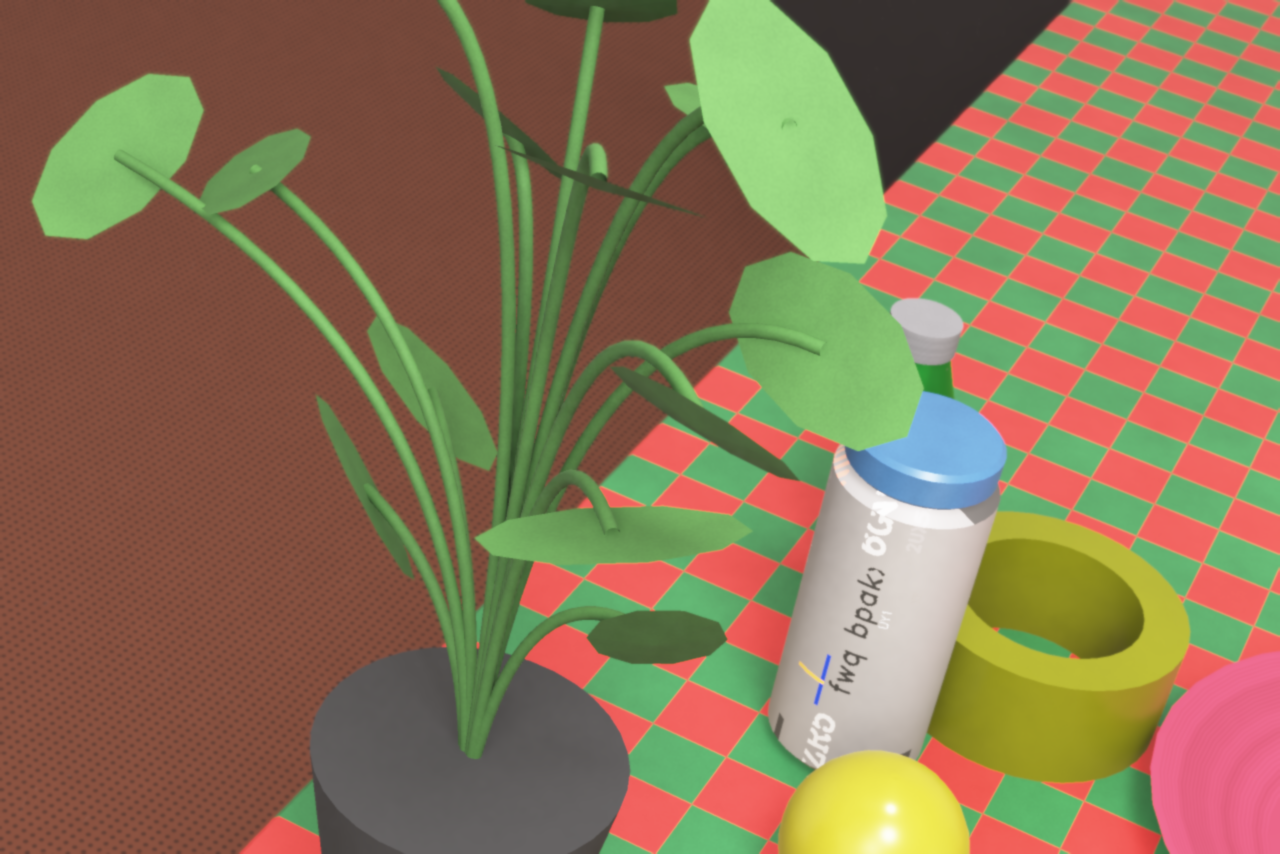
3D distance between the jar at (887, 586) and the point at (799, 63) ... 34 centimetres
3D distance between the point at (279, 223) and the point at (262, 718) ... 85 centimetres
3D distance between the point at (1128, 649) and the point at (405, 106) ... 216 centimetres
